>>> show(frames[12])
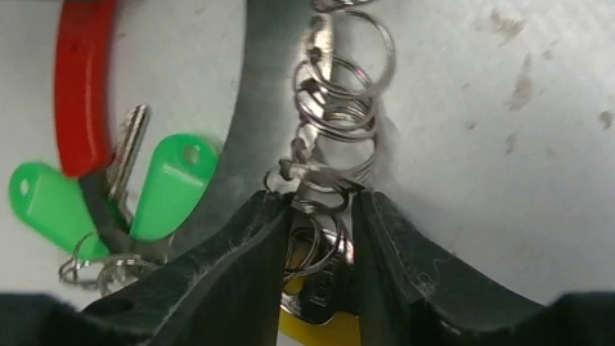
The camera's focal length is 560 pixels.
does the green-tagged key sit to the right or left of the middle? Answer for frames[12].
left
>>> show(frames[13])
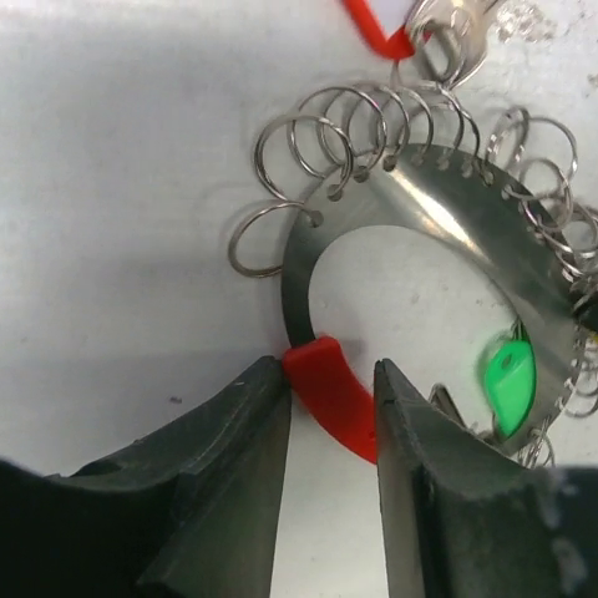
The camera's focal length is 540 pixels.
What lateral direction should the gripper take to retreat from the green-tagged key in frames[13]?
left
